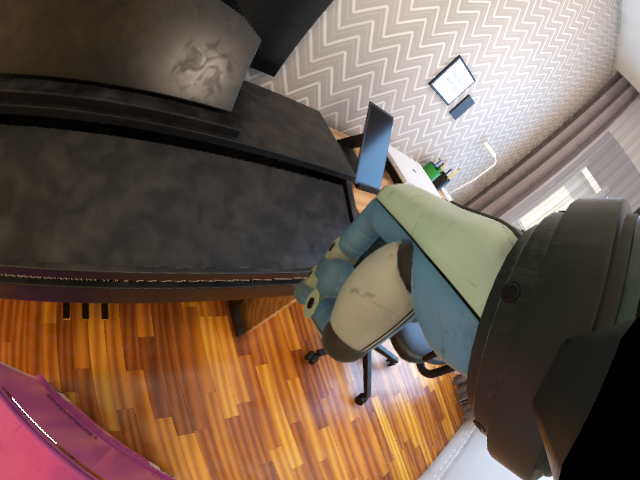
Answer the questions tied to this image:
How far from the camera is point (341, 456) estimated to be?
37.82 inches

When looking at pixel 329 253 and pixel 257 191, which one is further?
pixel 257 191

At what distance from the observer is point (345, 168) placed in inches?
24.36

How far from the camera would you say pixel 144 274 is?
0.973 ft

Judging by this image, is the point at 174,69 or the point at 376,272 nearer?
the point at 376,272

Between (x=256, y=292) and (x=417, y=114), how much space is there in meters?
0.903

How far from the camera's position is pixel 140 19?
0.249 m

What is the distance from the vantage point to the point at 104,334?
2.283 feet

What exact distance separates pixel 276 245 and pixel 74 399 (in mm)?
885

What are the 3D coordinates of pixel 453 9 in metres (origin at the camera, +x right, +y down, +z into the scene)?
(0.409, -0.706, 0.536)

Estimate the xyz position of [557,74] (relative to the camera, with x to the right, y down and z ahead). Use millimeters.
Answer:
(1266, -882, 835)

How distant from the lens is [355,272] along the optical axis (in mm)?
86

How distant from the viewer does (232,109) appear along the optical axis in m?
0.467

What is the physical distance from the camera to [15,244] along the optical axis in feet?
0.577

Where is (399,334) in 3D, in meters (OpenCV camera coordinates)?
(0.297, 0.353, 0.934)

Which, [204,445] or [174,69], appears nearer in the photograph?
[174,69]

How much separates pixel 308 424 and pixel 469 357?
47.99 inches

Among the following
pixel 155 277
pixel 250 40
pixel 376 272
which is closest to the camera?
pixel 376 272

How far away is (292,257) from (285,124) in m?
0.304

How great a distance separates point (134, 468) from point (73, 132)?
70.1 cm

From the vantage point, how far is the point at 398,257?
78 millimetres

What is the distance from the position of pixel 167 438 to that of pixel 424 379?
160.2 centimetres

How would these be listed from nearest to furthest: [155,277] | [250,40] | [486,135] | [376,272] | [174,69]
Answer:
[376,272], [155,277], [174,69], [250,40], [486,135]
